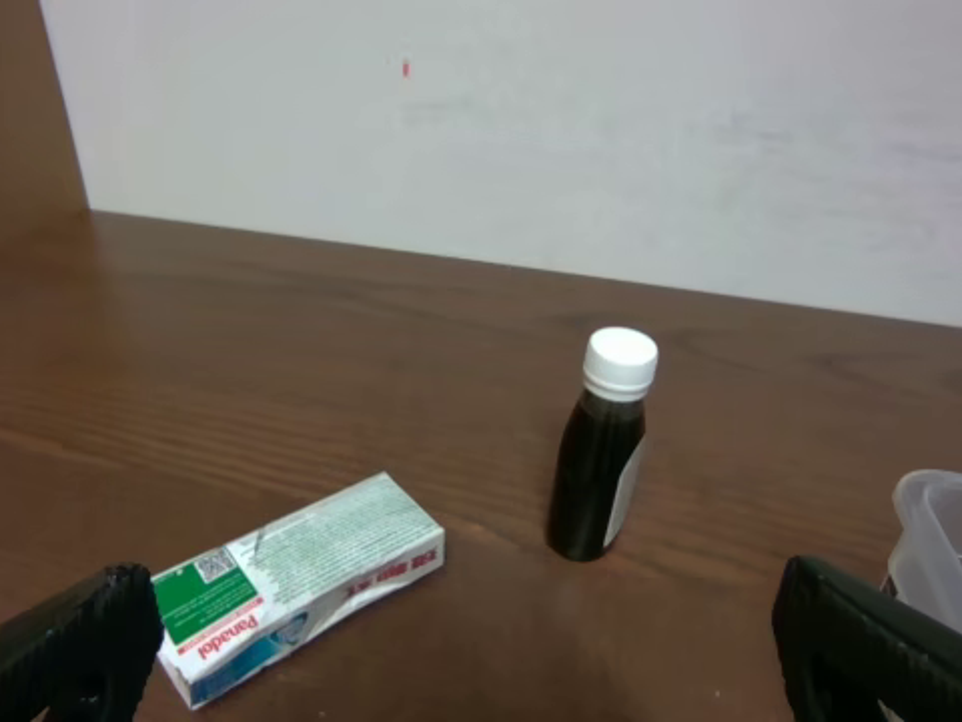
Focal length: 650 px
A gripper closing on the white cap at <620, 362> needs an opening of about 3 cm.
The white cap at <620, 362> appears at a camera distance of 27 cm.
